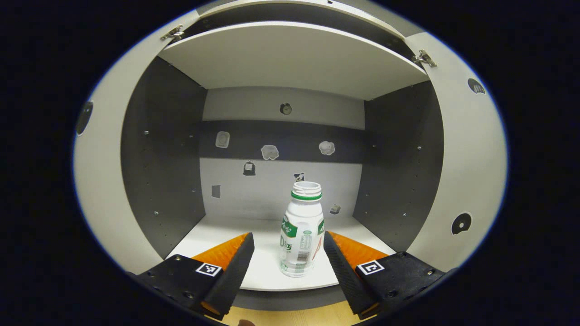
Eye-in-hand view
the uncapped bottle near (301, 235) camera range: 156 millimeters.
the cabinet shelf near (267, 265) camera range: 217 millimeters.
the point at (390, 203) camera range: 274 millimeters.
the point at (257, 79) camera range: 302 millimeters.
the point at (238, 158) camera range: 372 millimeters.
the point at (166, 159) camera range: 205 millimeters.
